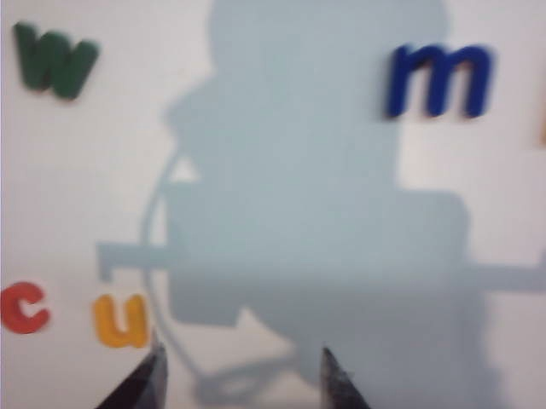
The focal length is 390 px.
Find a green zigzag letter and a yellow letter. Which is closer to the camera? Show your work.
Green zigzag letter: pixel (48, 63), depth ≈ 14.9 cm
Yellow letter: pixel (135, 336), depth ≈ 17.6 cm
Comparison: 14.9 < 17.6
Closer: green zigzag letter
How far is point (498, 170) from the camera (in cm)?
14.3
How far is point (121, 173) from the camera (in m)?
0.160
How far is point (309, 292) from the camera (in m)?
0.162
